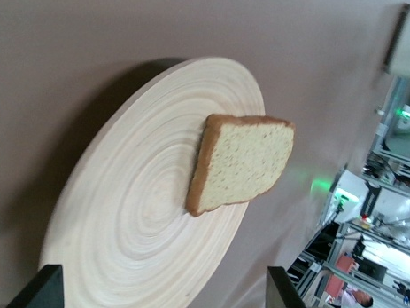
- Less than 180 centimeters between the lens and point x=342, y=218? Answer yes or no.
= yes
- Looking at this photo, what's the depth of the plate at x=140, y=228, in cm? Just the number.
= 33.0
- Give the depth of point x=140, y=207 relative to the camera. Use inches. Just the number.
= 12.5
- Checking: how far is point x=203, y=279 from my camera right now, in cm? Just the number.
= 44.2
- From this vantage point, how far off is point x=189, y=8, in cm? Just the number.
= 29.3
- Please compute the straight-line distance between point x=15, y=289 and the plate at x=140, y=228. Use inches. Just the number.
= 4.6
